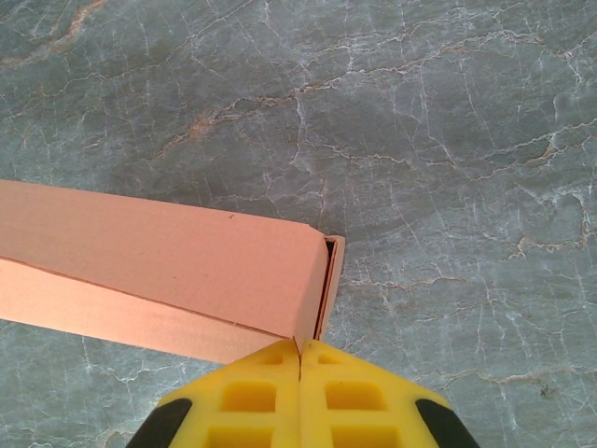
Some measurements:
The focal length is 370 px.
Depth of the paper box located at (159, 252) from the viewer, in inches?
4.0
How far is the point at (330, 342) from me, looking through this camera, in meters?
0.205
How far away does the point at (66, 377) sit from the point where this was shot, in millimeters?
229
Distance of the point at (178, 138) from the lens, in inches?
8.8
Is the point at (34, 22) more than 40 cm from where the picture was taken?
No.
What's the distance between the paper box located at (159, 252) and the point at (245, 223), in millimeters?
26
